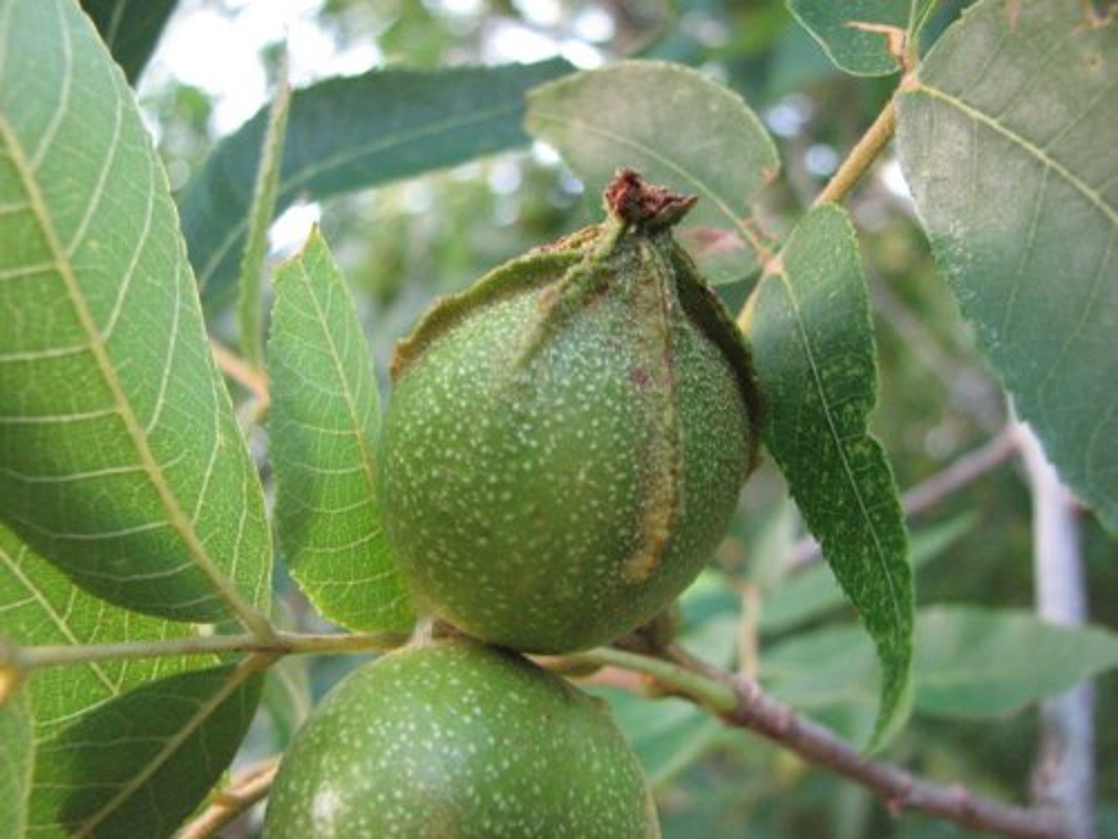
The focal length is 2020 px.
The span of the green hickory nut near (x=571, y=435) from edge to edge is 2.9 centimetres.
